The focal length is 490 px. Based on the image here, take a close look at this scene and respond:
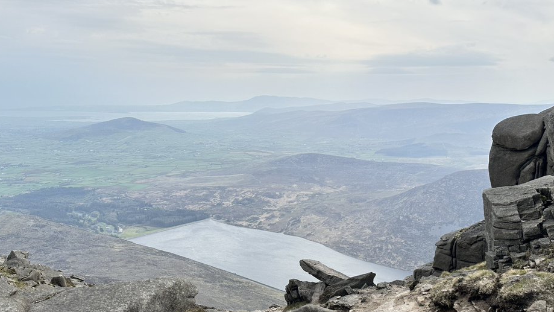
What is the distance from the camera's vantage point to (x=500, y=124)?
1944 inches

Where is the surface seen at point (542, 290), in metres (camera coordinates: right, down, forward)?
(10.95, 5.55, 20.18)

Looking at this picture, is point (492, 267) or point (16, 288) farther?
point (492, 267)

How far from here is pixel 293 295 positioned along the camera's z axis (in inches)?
1605

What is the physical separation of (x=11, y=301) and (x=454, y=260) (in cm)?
3511

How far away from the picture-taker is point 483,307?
22456 millimetres

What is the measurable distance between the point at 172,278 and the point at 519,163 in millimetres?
37928

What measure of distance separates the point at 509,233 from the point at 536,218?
8.02 feet

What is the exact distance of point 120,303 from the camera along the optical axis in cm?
1955

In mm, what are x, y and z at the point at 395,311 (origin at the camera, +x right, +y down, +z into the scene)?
(6625, 8677, 27545)

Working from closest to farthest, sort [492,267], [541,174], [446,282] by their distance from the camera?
[446,282]
[492,267]
[541,174]

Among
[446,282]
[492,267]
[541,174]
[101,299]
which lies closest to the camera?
[101,299]

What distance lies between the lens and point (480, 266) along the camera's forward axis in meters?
36.7

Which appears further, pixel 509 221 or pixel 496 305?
pixel 509 221

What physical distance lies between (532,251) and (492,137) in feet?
63.5

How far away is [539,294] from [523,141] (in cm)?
3029

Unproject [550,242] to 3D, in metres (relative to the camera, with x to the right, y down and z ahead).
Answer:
(18.30, 5.76, 32.66)

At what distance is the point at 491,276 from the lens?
24168 millimetres

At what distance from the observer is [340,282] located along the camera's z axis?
39.9 metres

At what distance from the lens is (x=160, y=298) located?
20.7m

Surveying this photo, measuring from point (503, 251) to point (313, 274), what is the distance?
15628 millimetres

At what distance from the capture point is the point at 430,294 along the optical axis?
27.2m

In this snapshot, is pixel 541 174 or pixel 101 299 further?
pixel 541 174
